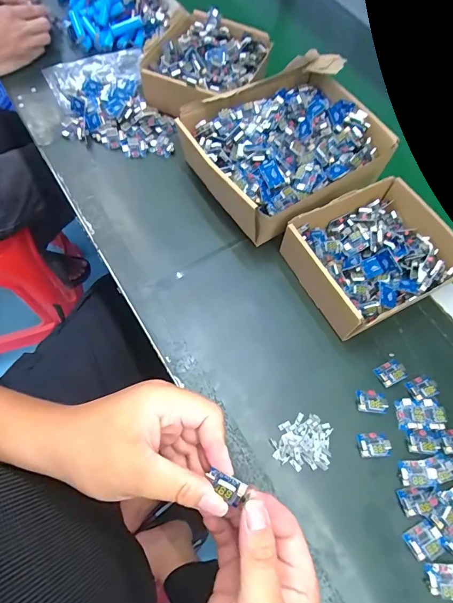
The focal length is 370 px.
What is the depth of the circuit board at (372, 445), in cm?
35.1
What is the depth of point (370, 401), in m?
0.363
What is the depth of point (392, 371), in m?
0.382
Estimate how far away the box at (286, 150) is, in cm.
45.9
